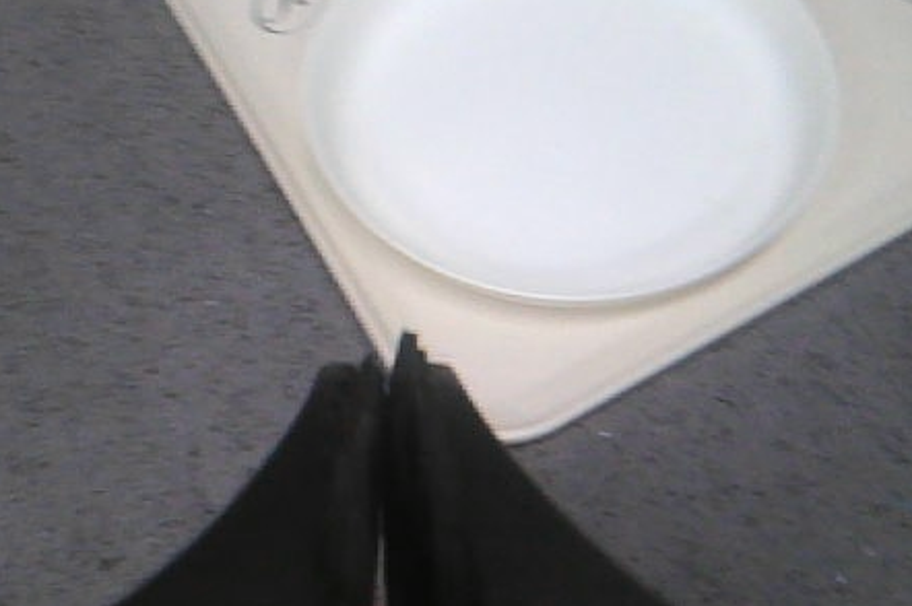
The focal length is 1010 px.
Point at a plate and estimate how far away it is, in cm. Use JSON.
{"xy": [574, 91], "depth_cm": 37.9}
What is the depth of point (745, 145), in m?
0.36
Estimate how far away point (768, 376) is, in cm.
31.2
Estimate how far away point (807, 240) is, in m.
0.34
